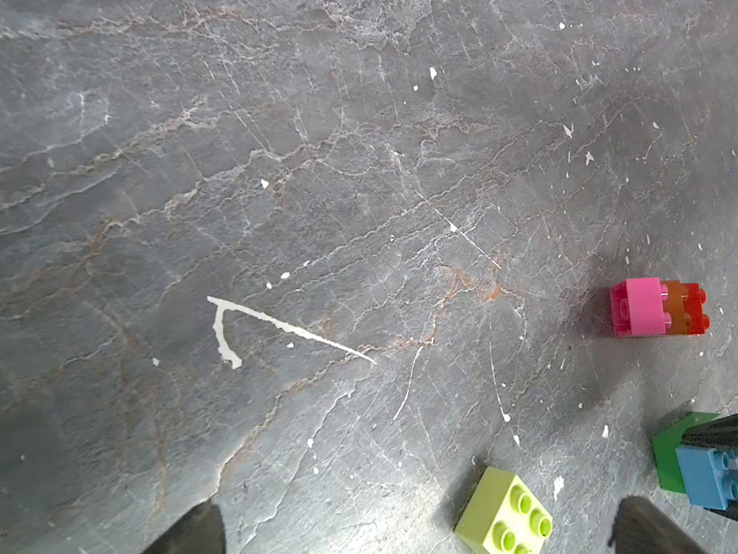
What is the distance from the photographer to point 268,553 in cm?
15.7

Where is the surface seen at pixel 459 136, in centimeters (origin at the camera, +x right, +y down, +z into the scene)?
(4.9, -7.0, 23.1)

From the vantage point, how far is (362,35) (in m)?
0.211

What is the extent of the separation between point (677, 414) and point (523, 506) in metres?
0.185

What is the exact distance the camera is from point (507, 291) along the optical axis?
0.755ft

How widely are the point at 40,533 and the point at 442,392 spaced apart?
0.142 meters

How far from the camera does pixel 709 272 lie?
351 millimetres

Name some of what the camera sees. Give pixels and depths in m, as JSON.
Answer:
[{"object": "pink-orange-red stem", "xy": [658, 307], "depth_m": 0.240}, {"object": "yellow-green brick", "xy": [506, 535], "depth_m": 0.181}]

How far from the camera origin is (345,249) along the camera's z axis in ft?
0.619

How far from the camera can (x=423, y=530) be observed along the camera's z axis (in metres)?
0.185

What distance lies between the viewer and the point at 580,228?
0.271 metres

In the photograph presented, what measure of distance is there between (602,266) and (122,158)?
264 millimetres

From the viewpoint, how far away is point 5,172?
142 millimetres

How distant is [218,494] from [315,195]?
0.108m

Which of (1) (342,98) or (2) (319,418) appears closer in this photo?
(2) (319,418)

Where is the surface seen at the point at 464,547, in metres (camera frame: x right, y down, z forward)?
(0.043, 0.113, 0.193)

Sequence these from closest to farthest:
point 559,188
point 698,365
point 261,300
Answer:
point 261,300, point 559,188, point 698,365

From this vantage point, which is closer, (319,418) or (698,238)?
(319,418)
